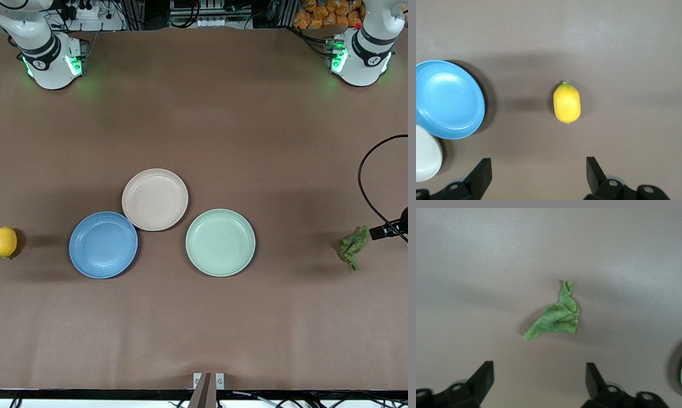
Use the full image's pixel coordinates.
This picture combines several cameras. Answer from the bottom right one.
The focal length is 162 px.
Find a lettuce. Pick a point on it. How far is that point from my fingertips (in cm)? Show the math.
Where the fingertips would meet: at (540, 370), depth ~ 16.4 cm
Lettuce: at (558, 317), depth ~ 30.5 cm
Forward = object depth - fingertip depth = 30.5 - 16.4 = 14.1 cm
Right of the fingertips ~ 2.5 cm
Down from the fingertips ~ -4.9 cm
Total distance = sqrt(forward**2 + right**2 + down**2) = sqrt(14.1**2 + 2.5**2 + (-4.9)**2) = 15.1 cm
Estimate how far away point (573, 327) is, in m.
0.31
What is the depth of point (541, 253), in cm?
29.0
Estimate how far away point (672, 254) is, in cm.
29.3
